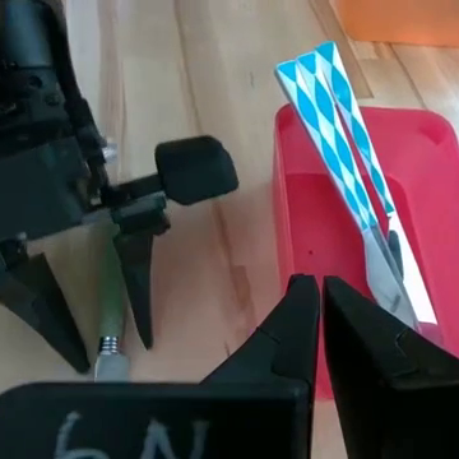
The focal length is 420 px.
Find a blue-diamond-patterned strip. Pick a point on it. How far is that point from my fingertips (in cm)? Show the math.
Where the fingertips would meet: pixel (328, 297), depth ≈ 10.9 cm
Blue-diamond-patterned strip: pixel (329, 59), depth ≈ 26.8 cm
Forward = object depth − fingertip depth = 26.8 − 10.9 = 15.9 cm
Right of the fingertips ≈ 1.6 cm
Down from the fingertips ≈ -12.7 cm
Distance = √(forward² + right² + down²) = √(15.9² + 1.6² + (-12.7)²) = 20.4 cm
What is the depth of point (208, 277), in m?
0.275
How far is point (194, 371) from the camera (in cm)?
24.6
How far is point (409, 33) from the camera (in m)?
0.421
